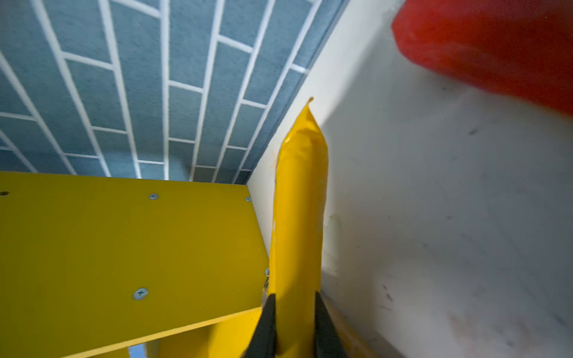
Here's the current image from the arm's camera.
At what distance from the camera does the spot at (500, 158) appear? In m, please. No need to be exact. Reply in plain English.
Relative to the camera, the spot at (500, 158) sits at a depth of 0.09 m.
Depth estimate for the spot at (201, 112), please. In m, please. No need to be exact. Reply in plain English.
Along the camera's viewing axis, the spot at (201, 112) is 0.27 m out.
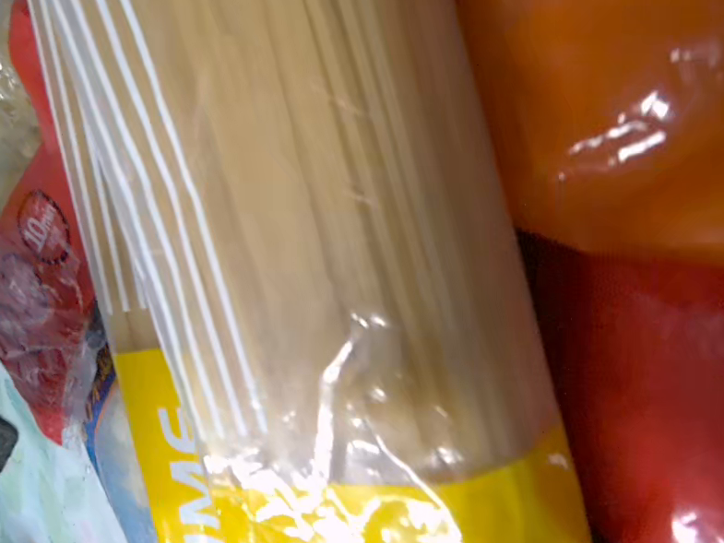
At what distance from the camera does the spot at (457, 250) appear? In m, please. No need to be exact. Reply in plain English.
Relative to the camera, the spot at (457, 250) sits at a depth of 0.10 m.
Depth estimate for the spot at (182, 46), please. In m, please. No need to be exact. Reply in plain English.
Along the camera's viewing axis, the spot at (182, 46) is 0.11 m out.
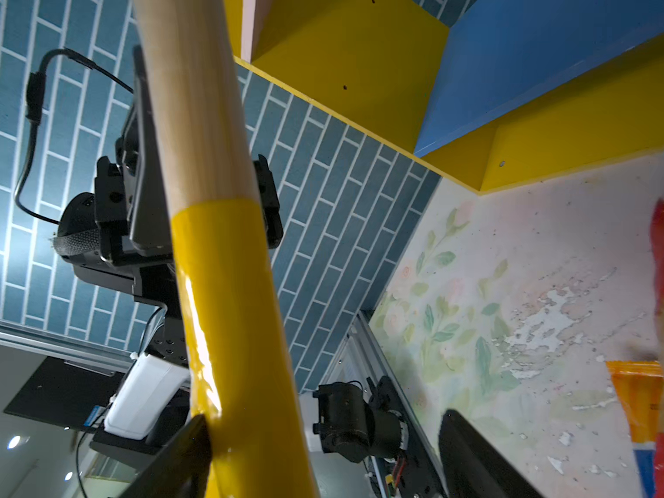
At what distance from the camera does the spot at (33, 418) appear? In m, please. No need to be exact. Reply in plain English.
Relative to the camera, the spot at (33, 418) sits at a depth of 0.61 m.
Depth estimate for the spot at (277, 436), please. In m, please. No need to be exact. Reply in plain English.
Along the camera's viewing axis, the spot at (277, 436) is 0.07 m out.
